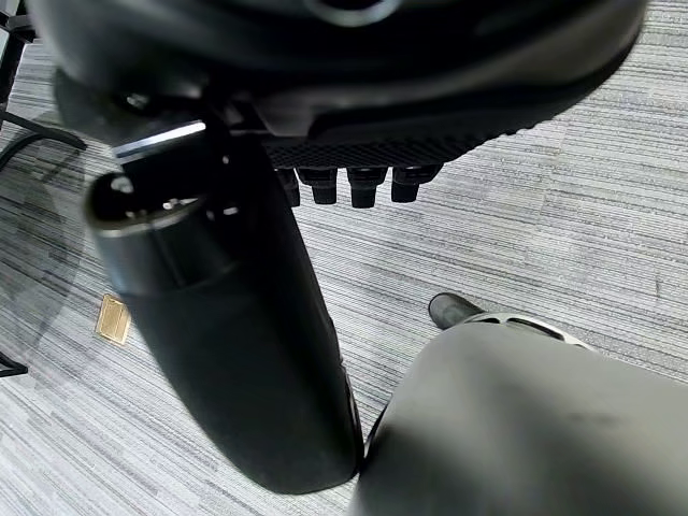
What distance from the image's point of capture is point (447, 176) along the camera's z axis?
0.593 meters

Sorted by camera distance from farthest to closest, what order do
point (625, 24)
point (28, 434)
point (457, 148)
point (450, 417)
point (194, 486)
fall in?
point (28, 434) > point (194, 486) > point (450, 417) > point (457, 148) > point (625, 24)

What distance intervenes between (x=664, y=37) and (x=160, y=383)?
1.196m

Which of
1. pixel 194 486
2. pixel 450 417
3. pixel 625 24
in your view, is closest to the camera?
pixel 625 24

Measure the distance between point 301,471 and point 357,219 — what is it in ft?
1.941

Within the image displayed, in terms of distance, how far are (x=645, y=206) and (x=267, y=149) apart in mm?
644

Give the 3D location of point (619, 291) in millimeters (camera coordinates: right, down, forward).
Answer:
(424, 35, 497)

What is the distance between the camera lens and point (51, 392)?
3.153ft

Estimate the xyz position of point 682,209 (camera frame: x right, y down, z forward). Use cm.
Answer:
(50.3, -8.9, 47.7)

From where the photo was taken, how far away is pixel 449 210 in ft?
1.923

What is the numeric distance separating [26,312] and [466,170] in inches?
53.85

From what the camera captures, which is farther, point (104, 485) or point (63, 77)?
point (104, 485)

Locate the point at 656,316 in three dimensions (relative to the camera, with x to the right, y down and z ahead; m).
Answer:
(0.466, 0.071, 0.481)

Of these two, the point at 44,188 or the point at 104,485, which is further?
the point at 44,188

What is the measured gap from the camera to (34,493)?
0.951 m

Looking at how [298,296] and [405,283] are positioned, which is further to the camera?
[405,283]

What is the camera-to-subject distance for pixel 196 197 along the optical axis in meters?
0.053

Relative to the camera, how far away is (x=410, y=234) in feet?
1.988

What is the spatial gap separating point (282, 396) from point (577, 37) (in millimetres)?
82

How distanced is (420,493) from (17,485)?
4.917ft

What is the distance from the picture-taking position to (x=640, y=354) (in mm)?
484

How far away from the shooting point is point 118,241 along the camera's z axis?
53 mm

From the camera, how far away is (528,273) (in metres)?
0.537
